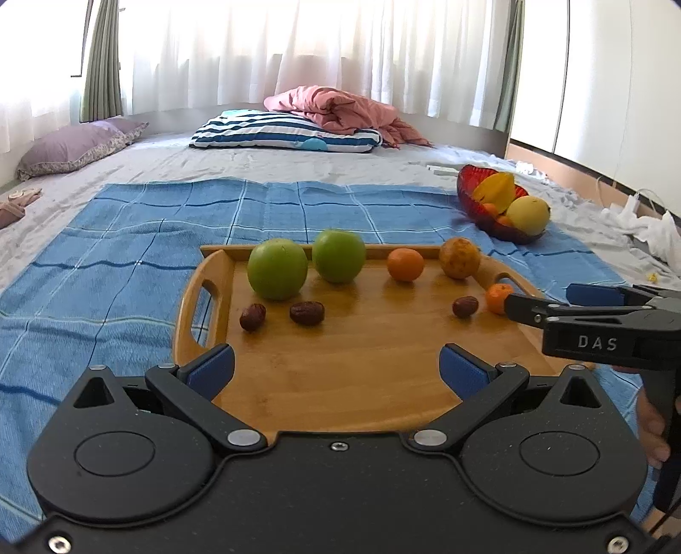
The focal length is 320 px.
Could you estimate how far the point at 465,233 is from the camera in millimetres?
518

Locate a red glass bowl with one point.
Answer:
(473,198)

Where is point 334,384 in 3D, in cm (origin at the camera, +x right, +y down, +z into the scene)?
(-0.4, 8.7, 23.0)

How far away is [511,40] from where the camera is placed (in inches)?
53.19

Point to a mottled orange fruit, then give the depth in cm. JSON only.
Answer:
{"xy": [459, 258], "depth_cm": 35.7}

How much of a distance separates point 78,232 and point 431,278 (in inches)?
20.92

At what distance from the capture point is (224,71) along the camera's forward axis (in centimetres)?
130.3

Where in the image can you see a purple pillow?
(77, 147)

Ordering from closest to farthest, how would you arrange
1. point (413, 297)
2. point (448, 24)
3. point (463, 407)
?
point (463, 407) < point (413, 297) < point (448, 24)

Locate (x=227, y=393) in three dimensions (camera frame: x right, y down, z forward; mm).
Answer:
(-82, 91, 209)

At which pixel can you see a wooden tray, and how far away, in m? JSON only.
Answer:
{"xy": [341, 375], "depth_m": 0.238}

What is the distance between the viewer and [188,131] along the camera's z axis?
1.380 m

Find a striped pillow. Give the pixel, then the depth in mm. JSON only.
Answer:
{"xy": [285, 137], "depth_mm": 1035}

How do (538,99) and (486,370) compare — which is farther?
(538,99)

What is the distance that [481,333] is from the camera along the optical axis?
295 mm

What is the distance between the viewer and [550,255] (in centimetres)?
49.9

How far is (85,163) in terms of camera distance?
2.755 feet

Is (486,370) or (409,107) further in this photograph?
(409,107)

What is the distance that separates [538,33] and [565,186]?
34.83 inches

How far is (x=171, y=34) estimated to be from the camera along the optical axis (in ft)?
3.663

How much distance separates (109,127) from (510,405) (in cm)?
160.5

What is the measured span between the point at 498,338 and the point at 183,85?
5.628ft

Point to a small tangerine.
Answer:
(499, 298)
